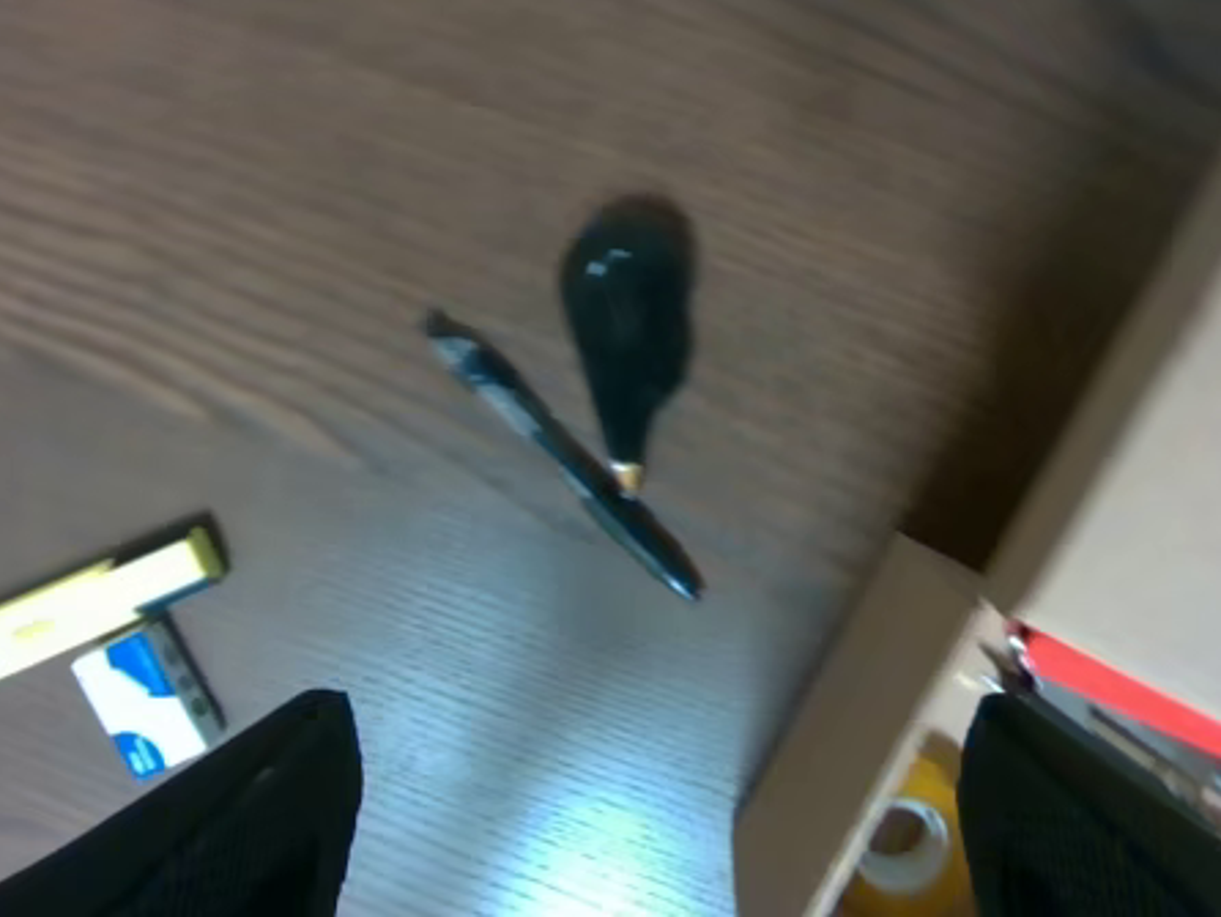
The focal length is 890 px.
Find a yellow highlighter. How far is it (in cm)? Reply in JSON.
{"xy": [168, 565], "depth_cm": 32.7}
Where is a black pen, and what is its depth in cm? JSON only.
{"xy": [472, 357], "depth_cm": 32.4}
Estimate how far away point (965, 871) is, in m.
0.324
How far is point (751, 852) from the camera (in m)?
0.308
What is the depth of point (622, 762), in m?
0.342
